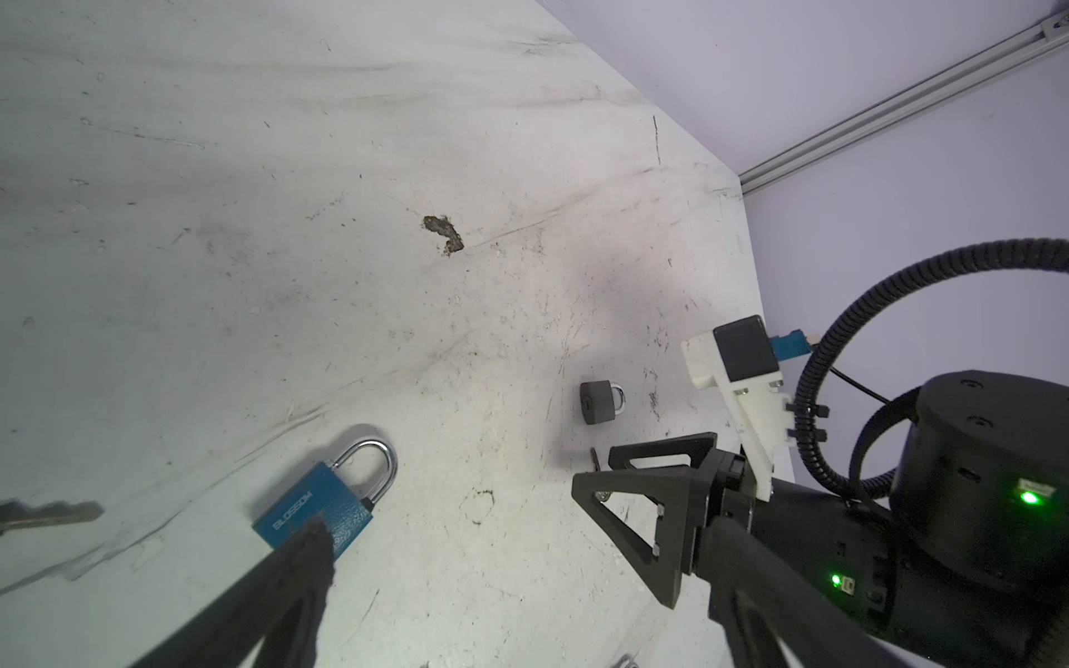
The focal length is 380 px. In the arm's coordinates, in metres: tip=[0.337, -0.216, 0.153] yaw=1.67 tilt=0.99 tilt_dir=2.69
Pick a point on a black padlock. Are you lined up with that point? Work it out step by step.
Black padlock: pixel (596, 393)
Where the gripper would land if lowered straight down: (366, 508)
Gap right in the image ≈ 0.174 m
Gap up in the image ≈ 0.070 m
Image right, in the arm's axes = (cos(yaw), sin(yaw)) = (cos(1.67), sin(1.67)) = (-0.099, 0.995)
Image up, in the arm's axes = (-sin(yaw), cos(yaw)) = (-0.995, -0.099)
Move = gap right · image right + gap up · image up = 0.174 · (-0.099, 0.995) + 0.070 · (-0.995, -0.099) = (-0.087, 0.166) m
New position = tip + move = (0.337, -0.216) + (-0.087, 0.166) = (0.250, -0.050) m
Distance to move = √((-0.087)² + 0.166²) = 0.187 m
Lined up (within 0.02 m)? 0.187 ≥ 0.02, so no
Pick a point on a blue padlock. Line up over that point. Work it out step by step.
Blue padlock: pixel (320, 495)
Where the gripper would land if lowered straight down: (366, 508)
Gap right in the image ≈ -0.021 m
Gap up in the image ≈ 0.006 m
Image right, in the arm's axes = (cos(yaw), sin(yaw)) = (cos(1.67), sin(1.67)) = (-0.099, 0.995)
Image up, in the arm's axes = (-sin(yaw), cos(yaw)) = (-0.995, -0.099)
Move = gap right · image right + gap up · image up = -0.021 · (-0.099, 0.995) + 0.006 · (-0.995, -0.099) = (-0.004, -0.021) m
New position = tip + move = (0.337, -0.216) + (-0.004, -0.021) = (0.333, -0.237) m
Distance to move = √((-0.004)² + (-0.021)²) = 0.021 m
Already lined up (within 0.02 m)? 0.021 ≥ 0.02, so no
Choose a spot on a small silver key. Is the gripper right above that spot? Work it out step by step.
Small silver key: pixel (83, 513)
Where the gripper would land if lowered straight down: (366, 508)
Gap right in the image ≈ -0.097 m
Gap up in the image ≈ 0.004 m
Image right, in the arm's axes = (cos(yaw), sin(yaw)) = (cos(1.67), sin(1.67)) = (-0.099, 0.995)
Image up, in the arm's axes = (-sin(yaw), cos(yaw)) = (-0.995, -0.099)
Move = gap right · image right + gap up · image up = -0.097 · (-0.099, 0.995) + 0.004 · (-0.995, -0.099) = (0.006, -0.097) m
New position = tip + move = (0.337, -0.216) + (0.006, -0.097) = (0.343, -0.313) m
Distance to move = √(0.006² + (-0.097)²) = 0.097 m
Lined up (within 0.02 m)? 0.097 ≥ 0.02, so no
